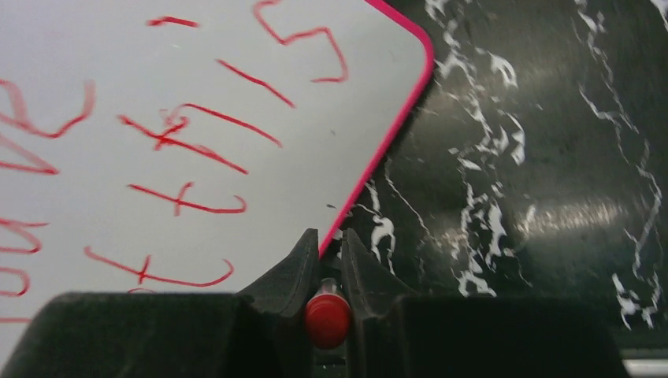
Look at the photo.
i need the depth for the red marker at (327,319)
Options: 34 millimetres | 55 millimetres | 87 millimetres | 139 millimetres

87 millimetres

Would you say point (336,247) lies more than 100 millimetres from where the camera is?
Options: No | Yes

Yes

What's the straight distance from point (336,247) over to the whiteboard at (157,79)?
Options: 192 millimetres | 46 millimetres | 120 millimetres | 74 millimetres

192 millimetres

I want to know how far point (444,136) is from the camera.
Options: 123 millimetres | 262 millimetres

262 millimetres

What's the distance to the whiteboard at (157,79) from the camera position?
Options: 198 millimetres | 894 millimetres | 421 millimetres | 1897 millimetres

198 millimetres

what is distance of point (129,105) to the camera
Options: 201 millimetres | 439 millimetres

201 millimetres

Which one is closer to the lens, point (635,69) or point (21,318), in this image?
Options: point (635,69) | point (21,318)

point (635,69)

